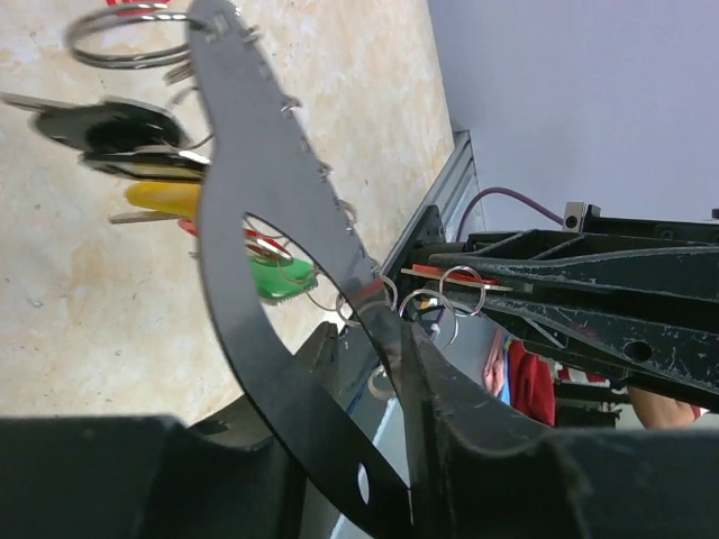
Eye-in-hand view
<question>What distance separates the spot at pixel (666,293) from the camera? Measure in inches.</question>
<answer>6.8</answer>
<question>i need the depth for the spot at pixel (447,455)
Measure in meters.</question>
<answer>0.065</answer>
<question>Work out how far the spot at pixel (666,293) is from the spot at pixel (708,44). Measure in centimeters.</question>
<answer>56.6</answer>
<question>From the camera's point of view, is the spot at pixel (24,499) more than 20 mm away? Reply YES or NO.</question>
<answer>YES</answer>
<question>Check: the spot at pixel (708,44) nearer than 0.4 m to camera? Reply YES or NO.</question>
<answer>NO</answer>
